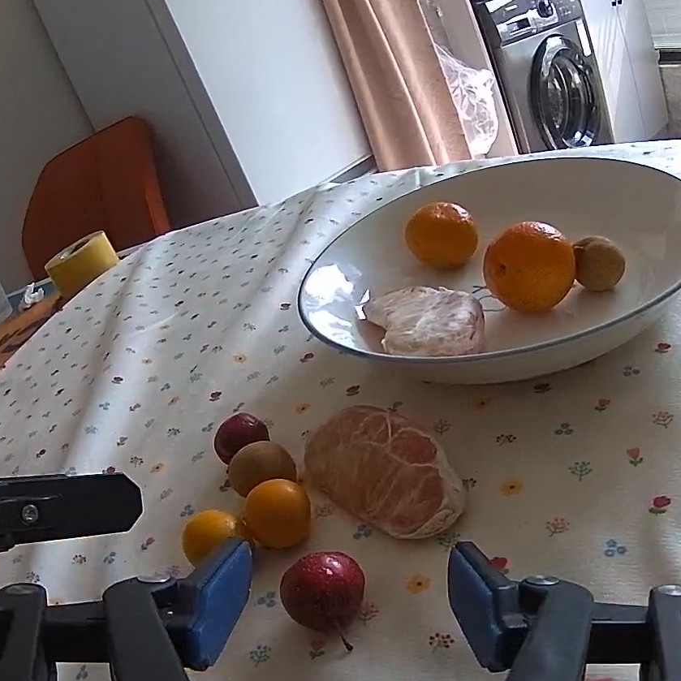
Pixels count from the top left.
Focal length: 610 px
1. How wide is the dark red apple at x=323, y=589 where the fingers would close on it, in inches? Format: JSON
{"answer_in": 1.0}
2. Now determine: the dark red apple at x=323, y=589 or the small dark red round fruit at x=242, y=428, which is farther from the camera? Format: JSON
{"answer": "small dark red round fruit"}
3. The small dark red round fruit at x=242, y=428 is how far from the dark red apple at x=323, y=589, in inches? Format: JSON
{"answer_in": 4.0}
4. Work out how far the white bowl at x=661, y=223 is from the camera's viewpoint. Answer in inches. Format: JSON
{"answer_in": 10.4}
